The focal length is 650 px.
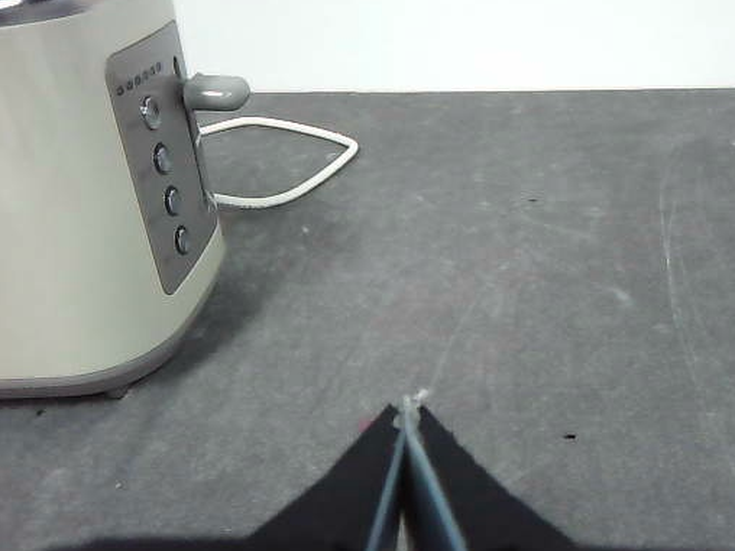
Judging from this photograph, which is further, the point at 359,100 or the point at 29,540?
the point at 359,100

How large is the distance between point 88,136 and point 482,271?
0.233 metres

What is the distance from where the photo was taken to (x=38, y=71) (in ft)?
0.790

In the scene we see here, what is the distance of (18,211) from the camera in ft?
0.853

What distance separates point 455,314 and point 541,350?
0.182 ft

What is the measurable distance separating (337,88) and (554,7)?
249mm

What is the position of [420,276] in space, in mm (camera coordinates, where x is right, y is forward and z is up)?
(33, 401, -1)

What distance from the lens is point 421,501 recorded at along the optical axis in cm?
10.3

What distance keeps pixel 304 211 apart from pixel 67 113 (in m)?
0.247

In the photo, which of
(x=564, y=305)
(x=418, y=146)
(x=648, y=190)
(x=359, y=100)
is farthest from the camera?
(x=359, y=100)

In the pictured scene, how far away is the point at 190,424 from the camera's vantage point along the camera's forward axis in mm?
304

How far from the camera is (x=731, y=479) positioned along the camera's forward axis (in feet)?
0.832

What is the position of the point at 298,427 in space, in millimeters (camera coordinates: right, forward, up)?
(-31, 298, -69)

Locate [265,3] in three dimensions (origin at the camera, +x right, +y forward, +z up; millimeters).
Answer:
(-107, 712, 288)

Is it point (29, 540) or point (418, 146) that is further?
point (418, 146)

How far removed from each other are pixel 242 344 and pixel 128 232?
0.094 metres

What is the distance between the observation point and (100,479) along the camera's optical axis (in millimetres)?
280

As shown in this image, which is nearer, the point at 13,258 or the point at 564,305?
the point at 13,258

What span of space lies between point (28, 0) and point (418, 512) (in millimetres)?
224

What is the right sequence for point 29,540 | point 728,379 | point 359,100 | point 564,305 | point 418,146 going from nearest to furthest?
point 29,540, point 728,379, point 564,305, point 418,146, point 359,100

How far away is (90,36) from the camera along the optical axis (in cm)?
25.4

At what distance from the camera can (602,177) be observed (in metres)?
0.511

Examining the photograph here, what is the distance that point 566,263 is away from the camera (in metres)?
0.403
